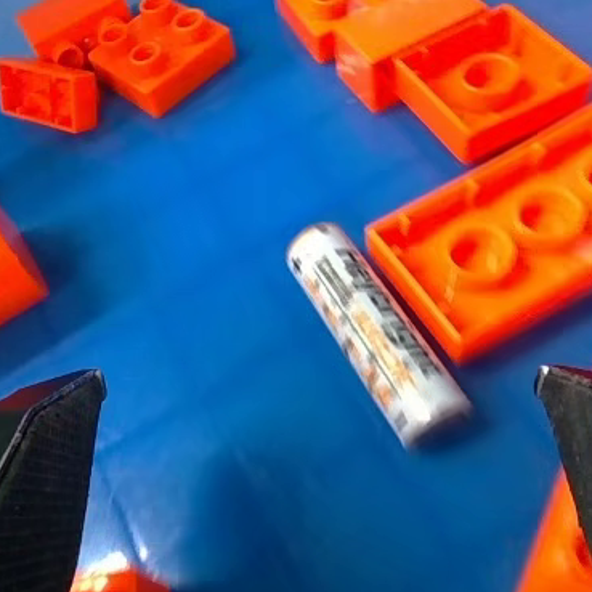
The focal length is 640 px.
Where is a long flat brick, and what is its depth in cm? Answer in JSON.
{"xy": [551, 212], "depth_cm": 12.8}
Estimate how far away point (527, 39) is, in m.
0.15
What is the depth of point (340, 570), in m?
0.11
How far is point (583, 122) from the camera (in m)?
0.13
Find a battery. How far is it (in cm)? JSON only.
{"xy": [379, 331], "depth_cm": 12.0}
